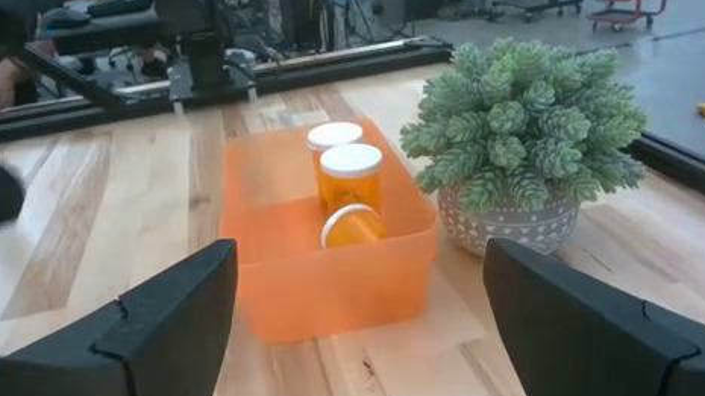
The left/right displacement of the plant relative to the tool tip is 11.7 cm right.
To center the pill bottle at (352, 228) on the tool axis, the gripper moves 1.4 cm right and 9.1 cm down.
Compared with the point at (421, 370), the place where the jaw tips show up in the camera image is higher.
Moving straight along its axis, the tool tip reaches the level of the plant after 18.7 cm.
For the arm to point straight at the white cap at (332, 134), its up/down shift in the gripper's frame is 5.4 cm down.
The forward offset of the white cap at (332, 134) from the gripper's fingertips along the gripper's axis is 28.5 cm.
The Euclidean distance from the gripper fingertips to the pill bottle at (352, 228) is 21.3 cm.
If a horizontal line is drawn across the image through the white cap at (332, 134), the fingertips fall below it.
